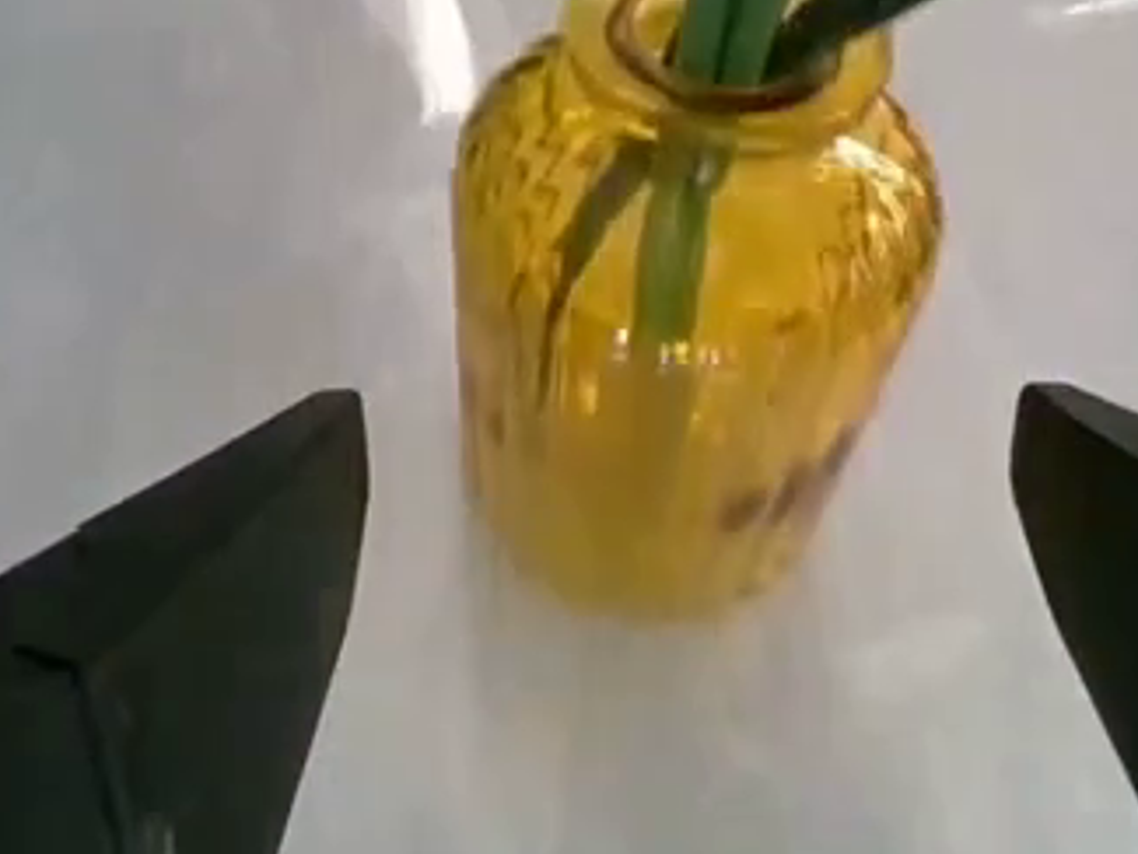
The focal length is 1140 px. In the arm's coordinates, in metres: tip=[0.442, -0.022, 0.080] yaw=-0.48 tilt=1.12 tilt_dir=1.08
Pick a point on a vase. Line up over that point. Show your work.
Vase: at (653, 446)
Where the gripper would land: (616, 763)
Gap right in the picture ≈ 0.001 m
Gap up in the picture ≈ 0.017 m
Picture right, in the arm's axes = (cos(yaw), sin(yaw)) = (cos(-0.48), sin(-0.48)) = (0.887, -0.462)
Picture up, in the arm's axes = (-sin(yaw), cos(yaw)) = (0.462, 0.887)
Move = gap right * picture right + gap up * picture up = 0.001 * (0.887, -0.462) + 0.017 * (0.462, 0.887) = (0.009, 0.015) m
Goal = tip + move = (0.442, -0.022) + (0.009, 0.015) = (0.451, -0.007) m
Length of the move = sqrt(0.009^2 + 0.015^2) = 0.017 m
Lined up already (within 0.02 m)? 0.017 < 0.02, so yes
